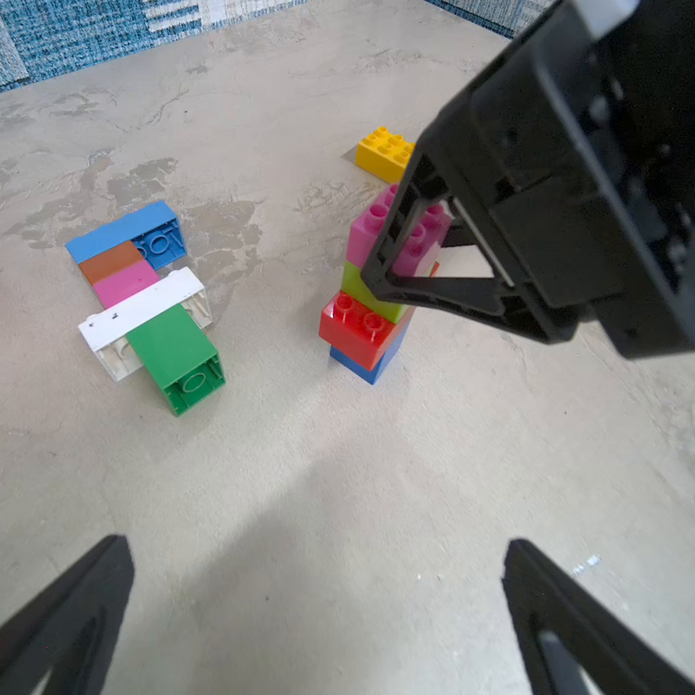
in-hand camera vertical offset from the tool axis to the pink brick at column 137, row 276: 1.8 cm up.
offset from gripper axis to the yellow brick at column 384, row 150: 5.1 cm right, then 7.1 cm up.
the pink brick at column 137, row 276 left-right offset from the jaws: 10.2 cm left.
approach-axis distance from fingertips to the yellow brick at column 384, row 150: 28.5 cm.
